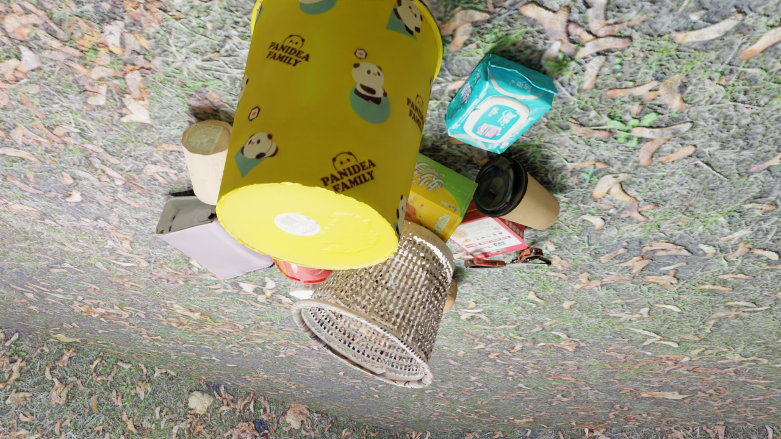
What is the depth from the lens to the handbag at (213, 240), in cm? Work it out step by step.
Edge pixels: (167, 200), (268, 267)
Real size across the line of sight ≈ 23.3 cm
Size in the image = √((268 − 167)² + (267 − 200)²) = 121 px
Focal length ≈ 560 px
Depth = focal length × real size / size in the image = 560 × 23.3 / 121 = 107.8 cm
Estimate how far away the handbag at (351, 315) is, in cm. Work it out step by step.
Edge pixels: (333, 271), (386, 335)
Real size across the line of sight ≈ 18.7 cm
Size in the image = √((386 − 333)² + (335 − 271)²) = 83 px
Depth = focal length × real size / size in the image = 560 × 18.7 / 83 = 126.2 cm
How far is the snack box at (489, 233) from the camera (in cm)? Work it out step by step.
Edge pixels: (463, 218), (527, 248)
Real size across the line of sight ≈ 12.4 cm
Size in the image = √((527 − 463)² + (248 − 218)²) = 71 px
Depth = focal length × real size / size in the image = 560 × 12.4 / 71 = 97.8 cm
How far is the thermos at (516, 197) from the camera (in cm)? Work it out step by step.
Edge pixels: (475, 181), (558, 203)
Real size across the line of sight ≈ 13.0 cm
Size in the image = √((558 − 475)² + (203 − 181)²) = 86 px
Depth = focal length × real size / size in the image = 560 × 13.0 / 86 = 84.7 cm
